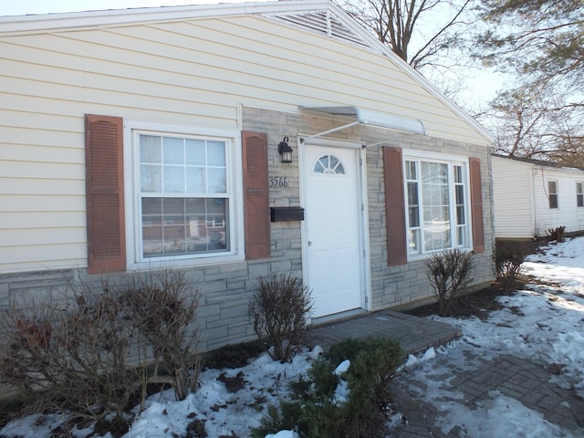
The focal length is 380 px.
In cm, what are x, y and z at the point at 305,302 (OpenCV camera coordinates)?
(13, 84, 380)

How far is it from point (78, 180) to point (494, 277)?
724cm

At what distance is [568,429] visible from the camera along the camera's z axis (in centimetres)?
264

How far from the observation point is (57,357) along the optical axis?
7.80 ft

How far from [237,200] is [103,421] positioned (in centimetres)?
232

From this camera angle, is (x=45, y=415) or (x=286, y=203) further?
(x=286, y=203)

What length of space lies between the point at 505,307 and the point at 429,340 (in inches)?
99.9

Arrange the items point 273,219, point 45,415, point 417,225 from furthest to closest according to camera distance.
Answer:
point 417,225, point 273,219, point 45,415

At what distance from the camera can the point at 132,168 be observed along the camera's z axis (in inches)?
141

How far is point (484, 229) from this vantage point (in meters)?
7.29

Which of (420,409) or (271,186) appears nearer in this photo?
(420,409)

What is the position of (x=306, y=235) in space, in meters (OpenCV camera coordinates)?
(0.18, 0.21, 4.71)

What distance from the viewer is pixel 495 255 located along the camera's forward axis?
7156 millimetres

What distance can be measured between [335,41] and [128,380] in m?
4.74

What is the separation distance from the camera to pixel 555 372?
11.7 feet

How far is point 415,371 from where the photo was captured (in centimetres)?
356

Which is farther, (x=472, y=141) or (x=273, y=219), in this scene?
(x=472, y=141)

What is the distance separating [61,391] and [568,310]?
6249 millimetres

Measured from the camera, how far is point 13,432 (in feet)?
8.71

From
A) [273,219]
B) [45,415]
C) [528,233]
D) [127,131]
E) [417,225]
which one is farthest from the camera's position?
[528,233]

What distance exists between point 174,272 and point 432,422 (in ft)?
7.61

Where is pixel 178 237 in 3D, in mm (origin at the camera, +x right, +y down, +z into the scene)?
(-1162, 191, 3879)

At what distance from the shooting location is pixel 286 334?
3625 millimetres
